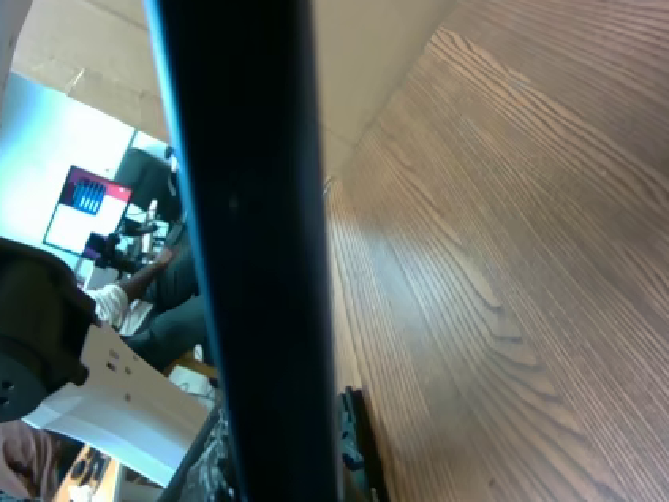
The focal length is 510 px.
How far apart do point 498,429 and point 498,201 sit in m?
0.22

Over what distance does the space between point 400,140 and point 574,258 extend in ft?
1.20

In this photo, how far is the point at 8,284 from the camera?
11.02 inches

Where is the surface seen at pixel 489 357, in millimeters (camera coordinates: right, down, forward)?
(135, 94, 475)

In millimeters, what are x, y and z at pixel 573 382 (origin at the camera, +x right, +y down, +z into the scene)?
(174, 96, 401)

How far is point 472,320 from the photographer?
0.51m

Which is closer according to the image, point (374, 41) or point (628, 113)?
point (628, 113)

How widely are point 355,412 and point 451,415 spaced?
5.31 inches

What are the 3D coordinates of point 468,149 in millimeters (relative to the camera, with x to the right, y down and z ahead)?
(153, -117, 609)

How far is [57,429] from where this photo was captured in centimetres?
31.5

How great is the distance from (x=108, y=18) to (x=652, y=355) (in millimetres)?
737

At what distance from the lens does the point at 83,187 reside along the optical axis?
300.9 centimetres

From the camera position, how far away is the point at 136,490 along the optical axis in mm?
1732

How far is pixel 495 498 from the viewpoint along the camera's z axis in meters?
0.42

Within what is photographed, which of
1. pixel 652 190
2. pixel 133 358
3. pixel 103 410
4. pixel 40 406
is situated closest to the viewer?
pixel 40 406

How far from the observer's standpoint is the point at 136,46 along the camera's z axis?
28.17 inches

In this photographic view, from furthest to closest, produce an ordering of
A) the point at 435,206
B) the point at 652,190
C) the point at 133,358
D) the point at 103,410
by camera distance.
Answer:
the point at 435,206 → the point at 652,190 → the point at 133,358 → the point at 103,410

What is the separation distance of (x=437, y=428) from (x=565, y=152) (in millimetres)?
278

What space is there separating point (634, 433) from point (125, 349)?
13.43 inches

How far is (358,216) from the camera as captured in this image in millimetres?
779

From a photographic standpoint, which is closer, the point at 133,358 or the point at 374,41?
the point at 133,358

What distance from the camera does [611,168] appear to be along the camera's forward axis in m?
0.44

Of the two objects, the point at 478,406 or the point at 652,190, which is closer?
the point at 652,190
